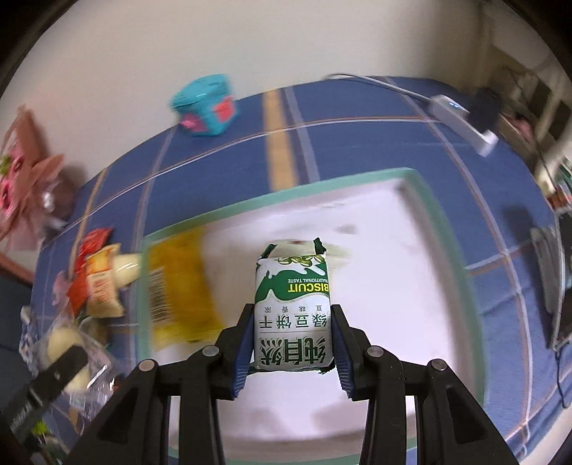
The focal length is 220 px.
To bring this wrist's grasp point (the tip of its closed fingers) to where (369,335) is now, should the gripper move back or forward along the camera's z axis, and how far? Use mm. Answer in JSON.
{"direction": "forward", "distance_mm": 30}

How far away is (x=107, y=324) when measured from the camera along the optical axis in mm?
208

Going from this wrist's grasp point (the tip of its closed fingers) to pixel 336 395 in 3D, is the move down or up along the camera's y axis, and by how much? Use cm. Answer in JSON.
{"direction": "down", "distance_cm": 7.7}

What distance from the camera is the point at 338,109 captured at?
0.270m

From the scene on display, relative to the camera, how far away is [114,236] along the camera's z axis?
10.24 inches

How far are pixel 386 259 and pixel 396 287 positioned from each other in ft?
0.085

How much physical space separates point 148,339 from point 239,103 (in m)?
0.396

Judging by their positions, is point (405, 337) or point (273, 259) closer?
point (273, 259)

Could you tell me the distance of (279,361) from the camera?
0.099 m

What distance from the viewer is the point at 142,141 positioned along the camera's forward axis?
0.361 m

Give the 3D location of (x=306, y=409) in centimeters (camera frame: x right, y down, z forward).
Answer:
(1.3, 12.6, 14.4)

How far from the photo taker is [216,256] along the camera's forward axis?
21.0 cm

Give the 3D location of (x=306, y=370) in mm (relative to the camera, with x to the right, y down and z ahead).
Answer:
(9, 61, 102)

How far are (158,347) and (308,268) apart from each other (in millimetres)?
149

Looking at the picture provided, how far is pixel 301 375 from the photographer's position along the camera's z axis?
0.156 metres

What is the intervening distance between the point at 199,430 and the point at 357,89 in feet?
1.431

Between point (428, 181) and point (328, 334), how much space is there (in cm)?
20.7

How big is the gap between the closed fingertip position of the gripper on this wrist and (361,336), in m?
0.053

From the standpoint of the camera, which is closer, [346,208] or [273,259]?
[273,259]

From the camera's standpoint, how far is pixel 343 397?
5.63 inches

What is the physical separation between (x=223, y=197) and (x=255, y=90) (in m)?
0.260

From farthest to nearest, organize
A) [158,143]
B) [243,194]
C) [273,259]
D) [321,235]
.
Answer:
[158,143], [243,194], [321,235], [273,259]

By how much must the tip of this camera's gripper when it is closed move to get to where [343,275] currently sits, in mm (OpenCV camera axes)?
(45, -16, 52)

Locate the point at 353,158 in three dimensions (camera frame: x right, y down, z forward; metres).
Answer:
(0.072, -0.106, 0.227)

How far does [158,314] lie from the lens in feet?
0.494

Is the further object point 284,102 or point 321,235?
point 284,102

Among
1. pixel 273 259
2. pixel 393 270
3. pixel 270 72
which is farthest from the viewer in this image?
pixel 270 72
